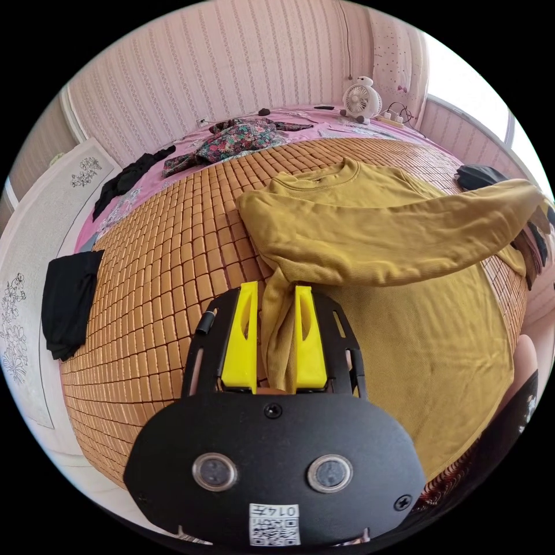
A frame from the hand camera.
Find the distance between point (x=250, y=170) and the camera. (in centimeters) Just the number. 31.1
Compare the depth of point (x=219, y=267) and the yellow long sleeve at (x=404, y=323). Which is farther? point (x=219, y=267)
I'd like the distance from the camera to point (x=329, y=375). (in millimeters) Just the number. 62
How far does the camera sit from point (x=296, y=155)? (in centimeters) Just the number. 32.2
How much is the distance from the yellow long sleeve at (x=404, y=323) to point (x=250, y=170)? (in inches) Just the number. 15.6
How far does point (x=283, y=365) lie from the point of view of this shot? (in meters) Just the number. 0.135
